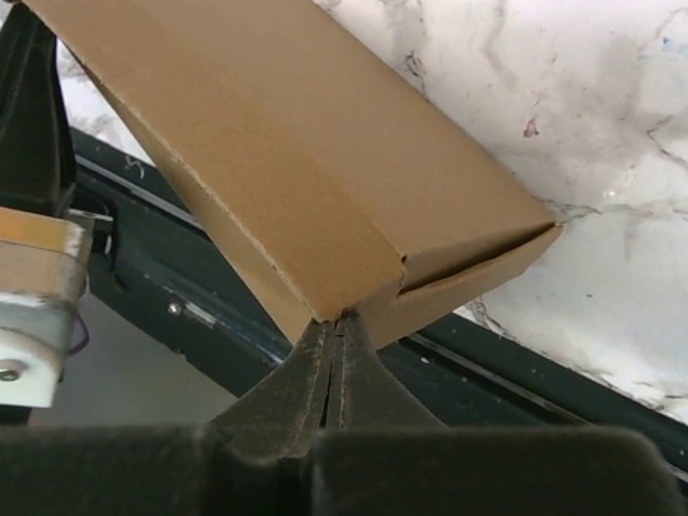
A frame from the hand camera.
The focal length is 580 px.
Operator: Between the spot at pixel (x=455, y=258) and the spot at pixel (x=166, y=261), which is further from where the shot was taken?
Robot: The spot at pixel (x=166, y=261).
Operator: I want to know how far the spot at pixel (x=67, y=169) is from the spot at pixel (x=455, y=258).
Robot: 17.1 cm.
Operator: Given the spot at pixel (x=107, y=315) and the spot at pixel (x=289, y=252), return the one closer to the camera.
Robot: The spot at pixel (x=289, y=252).
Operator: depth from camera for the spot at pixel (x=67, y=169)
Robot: 25.0 cm.
